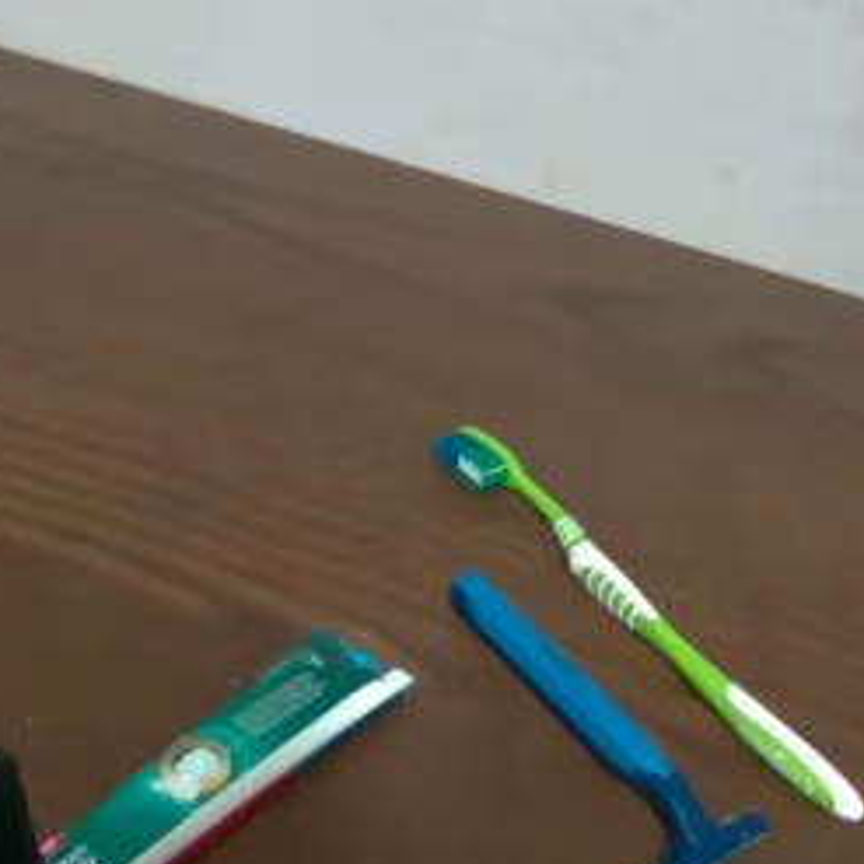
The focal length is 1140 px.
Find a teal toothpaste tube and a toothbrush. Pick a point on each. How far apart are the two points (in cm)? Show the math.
Teal toothpaste tube: pixel (330, 687), depth ≈ 29.6 cm
Toothbrush: pixel (477, 459), depth ≈ 39.8 cm
Offset in the image plane ≈ 6.3 cm
Depth offset = 39.8 - 29.6 = 10.2 cm
Straight-line distance = sqrt(offset in the image plane^2 + depth offset^2) = sqrt(6.3^2 + 10.2^2) = 12.0 cm
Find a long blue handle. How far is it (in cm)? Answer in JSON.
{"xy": [508, 627], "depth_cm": 33.0}
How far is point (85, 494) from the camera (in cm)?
35.1
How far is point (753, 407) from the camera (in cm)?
49.3
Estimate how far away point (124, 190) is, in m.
0.520
